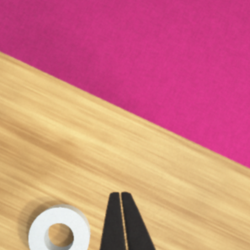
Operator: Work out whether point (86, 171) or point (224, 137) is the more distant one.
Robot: Point (224, 137) is the more distant one.
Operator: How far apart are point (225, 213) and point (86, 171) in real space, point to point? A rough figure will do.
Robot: They're about 17 centimeters apart.
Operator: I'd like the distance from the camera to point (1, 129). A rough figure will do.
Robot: 26 centimeters from the camera.
